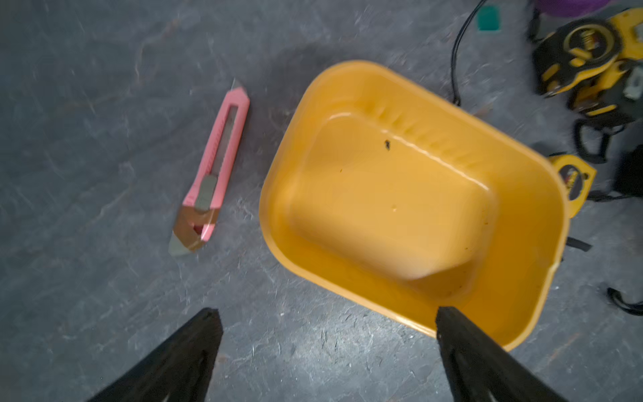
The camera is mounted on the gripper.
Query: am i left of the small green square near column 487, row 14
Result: yes
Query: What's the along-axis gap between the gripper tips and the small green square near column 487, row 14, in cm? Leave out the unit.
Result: 25.9
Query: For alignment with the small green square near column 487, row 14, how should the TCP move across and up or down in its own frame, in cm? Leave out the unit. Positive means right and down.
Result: (19.1, -14.7)
